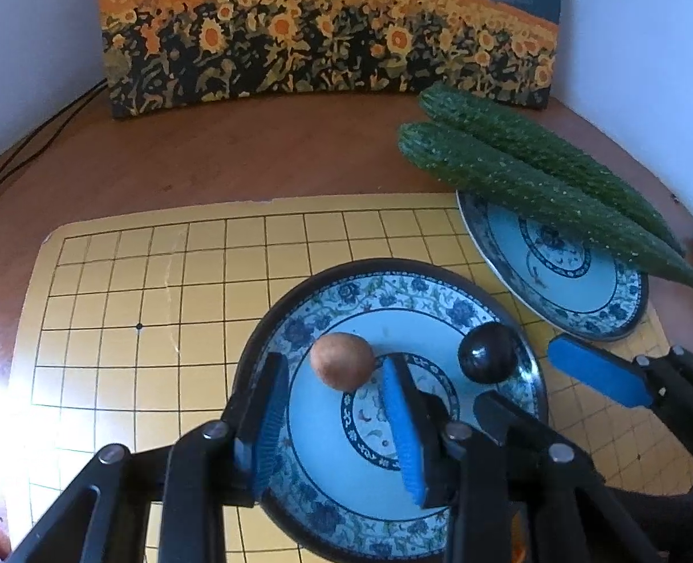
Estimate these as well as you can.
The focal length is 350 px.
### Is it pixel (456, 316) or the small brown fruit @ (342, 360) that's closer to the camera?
the small brown fruit @ (342, 360)

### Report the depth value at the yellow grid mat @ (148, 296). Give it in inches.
6.6 in

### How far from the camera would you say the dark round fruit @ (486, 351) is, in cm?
14.7 cm

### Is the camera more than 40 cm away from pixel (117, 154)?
nope

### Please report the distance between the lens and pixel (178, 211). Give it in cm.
19.8 cm

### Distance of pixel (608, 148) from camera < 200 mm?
nope

